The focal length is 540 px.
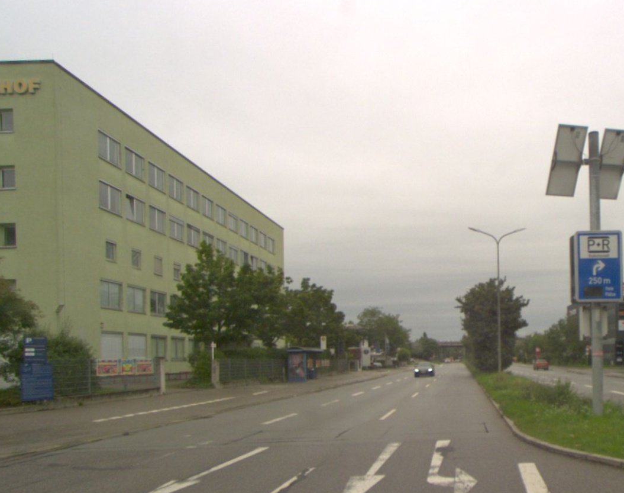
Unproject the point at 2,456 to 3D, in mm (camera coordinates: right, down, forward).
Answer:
(-6090, 4374, 12195)

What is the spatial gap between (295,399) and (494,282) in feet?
78.2

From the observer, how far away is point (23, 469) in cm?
1072

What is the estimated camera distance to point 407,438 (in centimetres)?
1094

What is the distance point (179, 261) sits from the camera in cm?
4903

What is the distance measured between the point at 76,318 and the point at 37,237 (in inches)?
195

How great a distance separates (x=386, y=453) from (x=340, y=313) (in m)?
48.9

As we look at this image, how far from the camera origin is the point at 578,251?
10476 millimetres

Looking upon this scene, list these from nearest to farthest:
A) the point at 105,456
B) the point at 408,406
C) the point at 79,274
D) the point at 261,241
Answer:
the point at 105,456 → the point at 408,406 → the point at 79,274 → the point at 261,241

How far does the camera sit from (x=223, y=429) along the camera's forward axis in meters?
15.3

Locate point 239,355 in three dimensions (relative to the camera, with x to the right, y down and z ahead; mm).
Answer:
(-4248, 6967, 35485)

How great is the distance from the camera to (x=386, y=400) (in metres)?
22.2

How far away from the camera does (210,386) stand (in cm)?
3061

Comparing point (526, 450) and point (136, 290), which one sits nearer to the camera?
point (526, 450)

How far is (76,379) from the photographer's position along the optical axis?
2089cm

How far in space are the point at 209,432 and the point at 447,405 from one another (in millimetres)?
7987

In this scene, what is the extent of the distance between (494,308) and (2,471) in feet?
120

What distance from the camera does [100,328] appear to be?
1524 inches

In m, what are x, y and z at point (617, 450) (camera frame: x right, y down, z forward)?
(4.57, 2.97, 6.91)

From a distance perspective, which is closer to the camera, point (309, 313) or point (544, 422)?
point (544, 422)

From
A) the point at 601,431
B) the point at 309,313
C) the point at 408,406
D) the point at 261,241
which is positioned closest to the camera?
the point at 601,431

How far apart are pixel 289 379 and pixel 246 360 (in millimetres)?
7473

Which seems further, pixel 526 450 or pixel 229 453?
pixel 229 453
